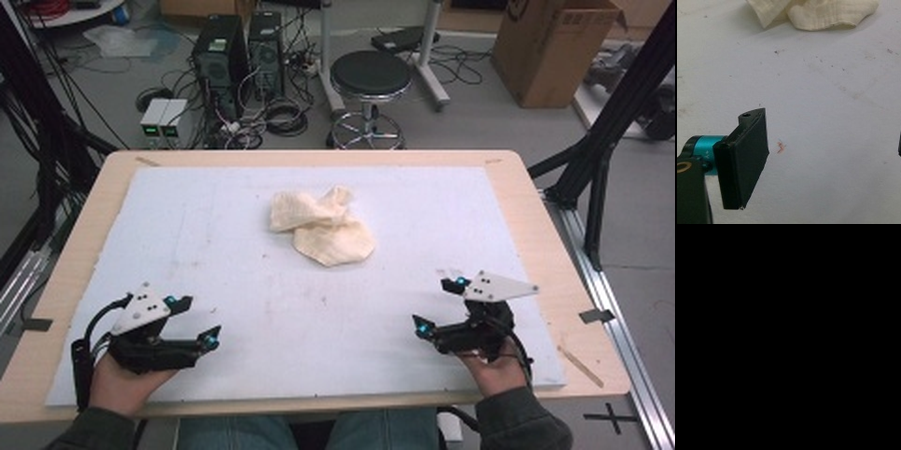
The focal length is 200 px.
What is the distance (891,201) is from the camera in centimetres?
13.9

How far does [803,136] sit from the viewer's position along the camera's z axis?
18.0 cm

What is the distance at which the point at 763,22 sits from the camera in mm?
281

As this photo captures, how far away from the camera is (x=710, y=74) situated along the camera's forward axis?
244mm

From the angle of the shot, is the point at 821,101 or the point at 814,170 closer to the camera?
the point at 814,170

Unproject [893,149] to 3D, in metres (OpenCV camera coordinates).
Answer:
(0.089, 0.032, 0.163)

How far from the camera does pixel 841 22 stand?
0.278 m

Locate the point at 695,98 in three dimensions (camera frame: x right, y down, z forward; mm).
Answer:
(-95, -14, 221)

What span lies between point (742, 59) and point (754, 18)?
10.4 centimetres

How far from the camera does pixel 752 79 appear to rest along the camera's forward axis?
232 mm

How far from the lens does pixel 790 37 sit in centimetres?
28.1

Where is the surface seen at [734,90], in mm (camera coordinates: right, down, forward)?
(-57, -23, 224)

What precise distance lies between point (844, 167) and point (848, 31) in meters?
0.209

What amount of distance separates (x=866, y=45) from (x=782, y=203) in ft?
0.723

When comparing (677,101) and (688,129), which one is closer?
(688,129)

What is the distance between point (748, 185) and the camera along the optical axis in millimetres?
80

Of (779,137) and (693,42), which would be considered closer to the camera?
(779,137)

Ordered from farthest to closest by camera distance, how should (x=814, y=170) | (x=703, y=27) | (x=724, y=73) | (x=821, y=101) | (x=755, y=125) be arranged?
(x=703, y=27) > (x=724, y=73) > (x=821, y=101) > (x=814, y=170) > (x=755, y=125)

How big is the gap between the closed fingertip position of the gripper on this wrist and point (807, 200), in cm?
6.7

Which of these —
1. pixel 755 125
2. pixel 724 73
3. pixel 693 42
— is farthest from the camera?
pixel 693 42

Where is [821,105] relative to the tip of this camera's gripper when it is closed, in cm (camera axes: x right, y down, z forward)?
(0.9, -1.4, 8.9)

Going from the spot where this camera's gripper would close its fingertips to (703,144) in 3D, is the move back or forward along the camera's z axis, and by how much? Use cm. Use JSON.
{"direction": "back", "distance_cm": 2.8}

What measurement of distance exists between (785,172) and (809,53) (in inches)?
6.19

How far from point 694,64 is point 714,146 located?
0.709 ft

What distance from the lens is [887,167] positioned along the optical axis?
155 millimetres

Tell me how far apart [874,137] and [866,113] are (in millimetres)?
28

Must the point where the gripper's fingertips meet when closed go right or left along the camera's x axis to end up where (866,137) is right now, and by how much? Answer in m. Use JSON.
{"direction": "right", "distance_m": 0.046}
